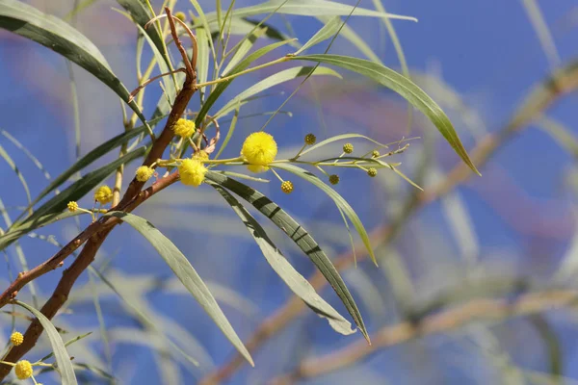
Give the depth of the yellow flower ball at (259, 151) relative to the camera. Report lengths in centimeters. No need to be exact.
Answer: around 28 cm
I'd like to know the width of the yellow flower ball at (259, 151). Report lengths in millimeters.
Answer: around 11 mm
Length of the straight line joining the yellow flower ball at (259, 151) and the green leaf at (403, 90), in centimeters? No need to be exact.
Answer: around 5 cm
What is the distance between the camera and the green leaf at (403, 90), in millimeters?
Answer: around 286 mm
